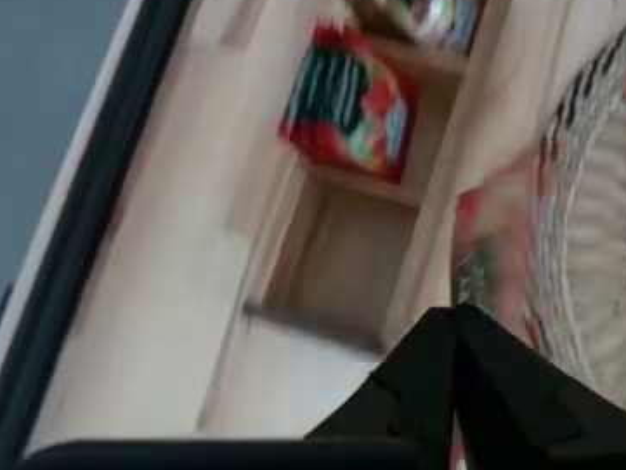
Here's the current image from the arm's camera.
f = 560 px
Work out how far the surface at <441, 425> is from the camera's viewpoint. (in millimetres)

roughly 61 mm

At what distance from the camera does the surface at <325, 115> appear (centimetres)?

roughly 28.5 cm

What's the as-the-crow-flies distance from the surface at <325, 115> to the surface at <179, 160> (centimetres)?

roughly 13.3 cm

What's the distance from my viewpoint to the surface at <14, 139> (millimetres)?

roughly 1555 mm

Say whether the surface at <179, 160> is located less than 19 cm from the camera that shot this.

no

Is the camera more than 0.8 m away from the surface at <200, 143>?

no

